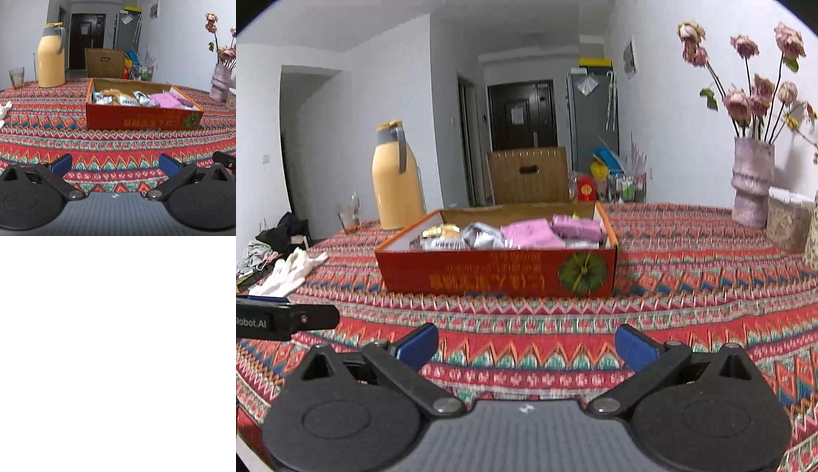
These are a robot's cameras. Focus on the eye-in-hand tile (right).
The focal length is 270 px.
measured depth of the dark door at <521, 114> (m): 4.37
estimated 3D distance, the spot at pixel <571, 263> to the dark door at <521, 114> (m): 4.87
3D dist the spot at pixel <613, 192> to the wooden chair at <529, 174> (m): 1.09
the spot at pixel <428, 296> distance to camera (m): 0.36
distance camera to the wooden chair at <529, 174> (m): 1.26
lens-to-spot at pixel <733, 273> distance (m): 0.34
